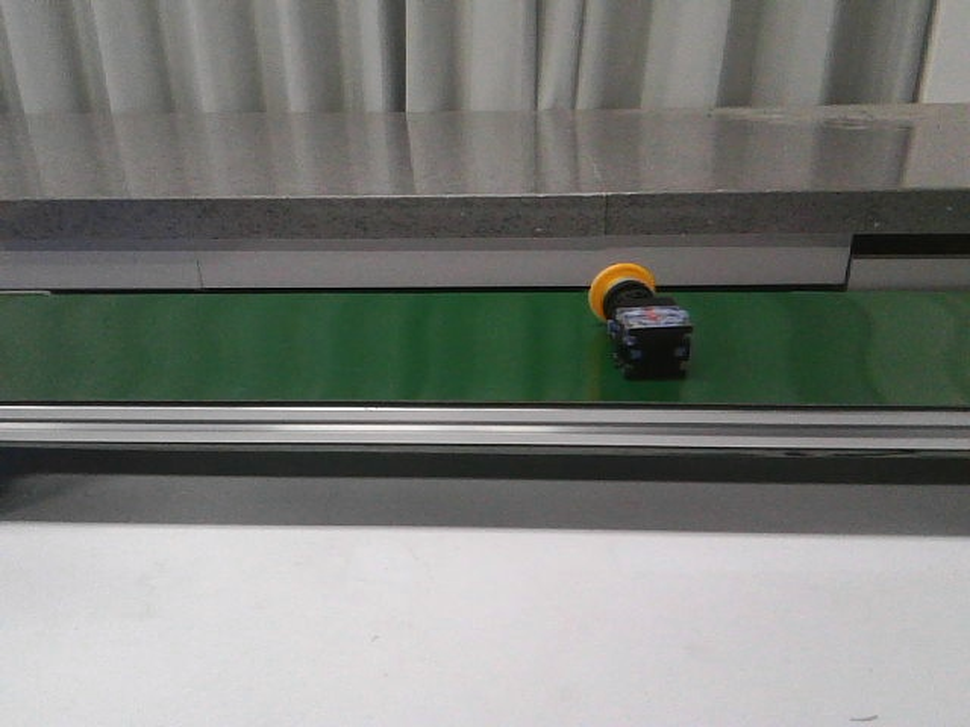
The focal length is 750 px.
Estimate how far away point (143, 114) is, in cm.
126.6
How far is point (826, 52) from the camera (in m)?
1.182
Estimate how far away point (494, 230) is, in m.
0.666
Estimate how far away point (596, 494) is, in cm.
40.1
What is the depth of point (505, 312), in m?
0.460
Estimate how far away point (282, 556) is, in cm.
36.1
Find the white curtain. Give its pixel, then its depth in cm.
(56, 55), 125.4 cm
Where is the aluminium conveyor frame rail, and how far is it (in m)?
(147, 424), 0.374 m
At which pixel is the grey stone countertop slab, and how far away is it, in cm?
(67, 174), 130.0 cm
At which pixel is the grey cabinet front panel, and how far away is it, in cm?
(672, 267), 68.0 cm
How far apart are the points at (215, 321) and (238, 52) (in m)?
0.964
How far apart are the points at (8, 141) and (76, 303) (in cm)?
109.9
